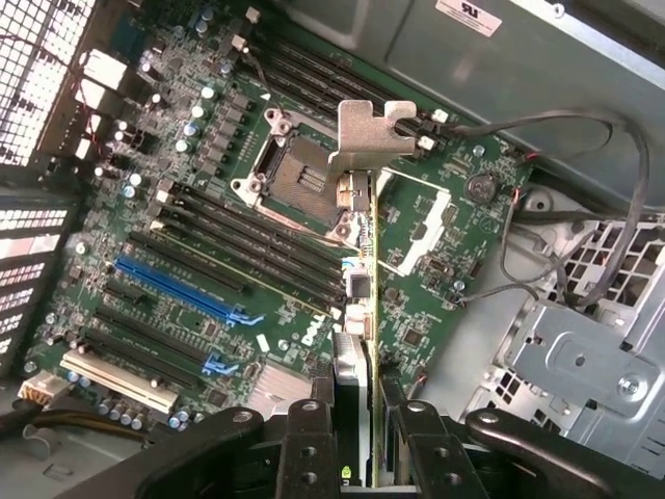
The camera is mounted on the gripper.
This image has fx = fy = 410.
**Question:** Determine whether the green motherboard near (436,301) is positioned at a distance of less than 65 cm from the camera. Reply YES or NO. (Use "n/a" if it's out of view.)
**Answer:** YES

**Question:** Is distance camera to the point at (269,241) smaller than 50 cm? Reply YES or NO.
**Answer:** YES

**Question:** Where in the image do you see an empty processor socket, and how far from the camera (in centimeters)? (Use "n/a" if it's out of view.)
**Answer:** (302,165), 29 cm

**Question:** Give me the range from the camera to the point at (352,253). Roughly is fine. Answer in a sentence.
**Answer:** It's roughly 30 cm from the lens.

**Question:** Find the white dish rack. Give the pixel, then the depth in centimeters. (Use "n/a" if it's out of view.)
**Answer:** n/a

